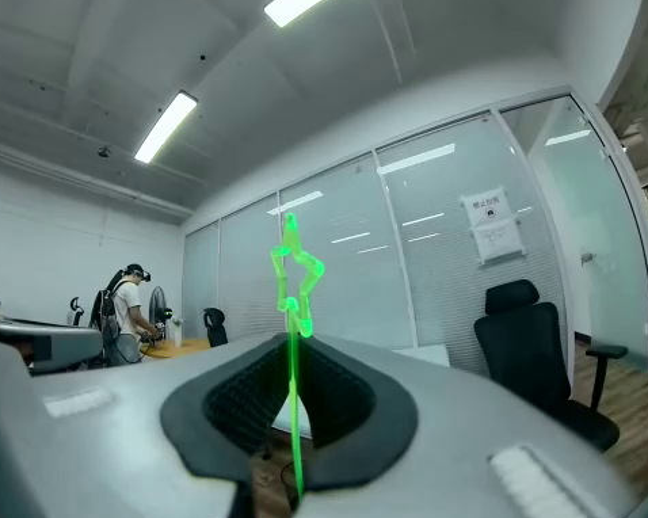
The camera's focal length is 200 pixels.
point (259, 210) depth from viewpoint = 233 centimetres.
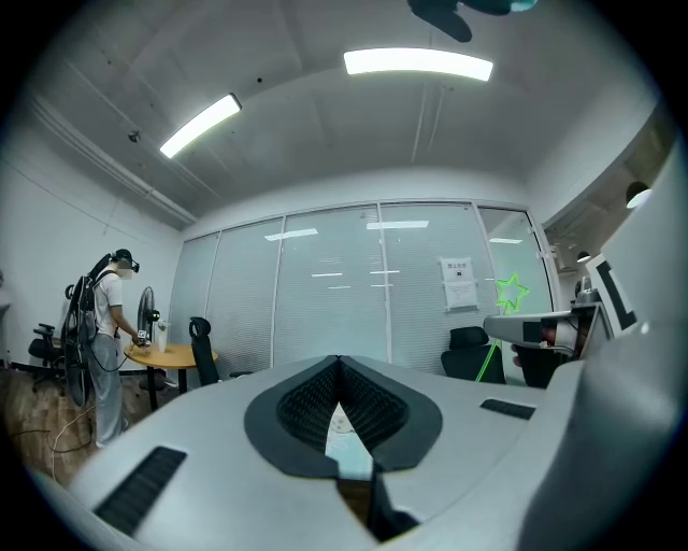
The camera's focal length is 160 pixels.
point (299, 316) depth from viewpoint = 150 centimetres.
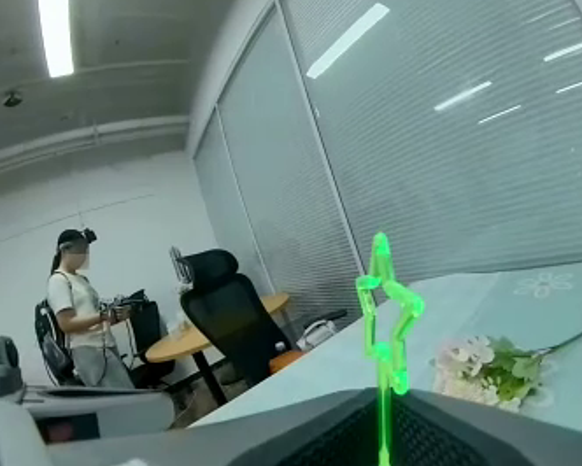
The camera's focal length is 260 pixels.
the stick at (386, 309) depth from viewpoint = 77 centimetres.
